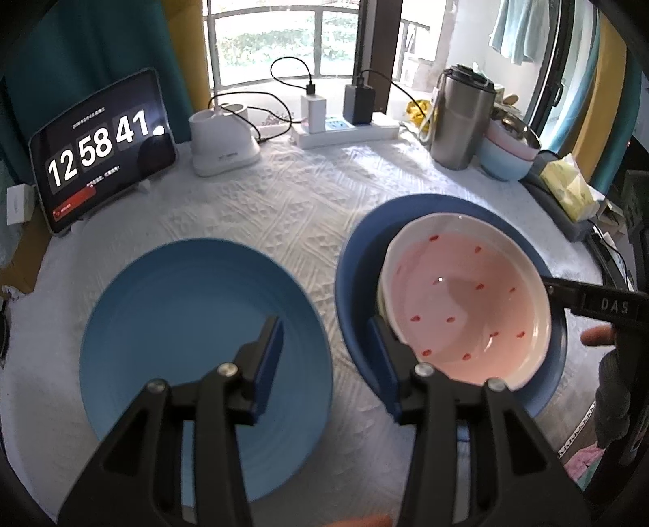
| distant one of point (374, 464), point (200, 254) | Point (200, 254). |
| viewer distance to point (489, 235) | 0.149m. |
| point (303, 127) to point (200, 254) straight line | 0.271m. |
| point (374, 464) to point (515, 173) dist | 0.447m. |
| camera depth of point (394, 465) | 0.126m. |
